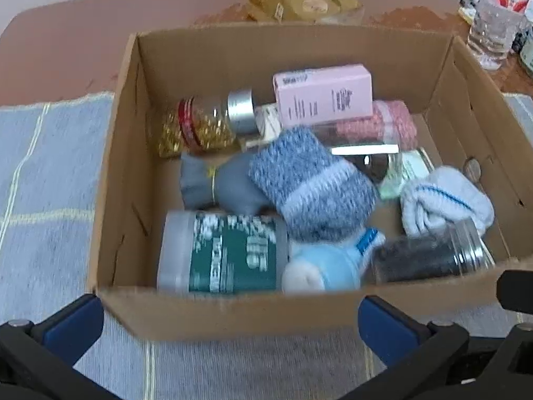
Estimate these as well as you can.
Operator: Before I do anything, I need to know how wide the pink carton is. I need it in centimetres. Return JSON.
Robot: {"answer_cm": 4.2}
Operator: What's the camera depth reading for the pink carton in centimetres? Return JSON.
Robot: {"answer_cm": 28.3}
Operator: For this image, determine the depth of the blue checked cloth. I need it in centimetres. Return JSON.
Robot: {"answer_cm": 27.8}
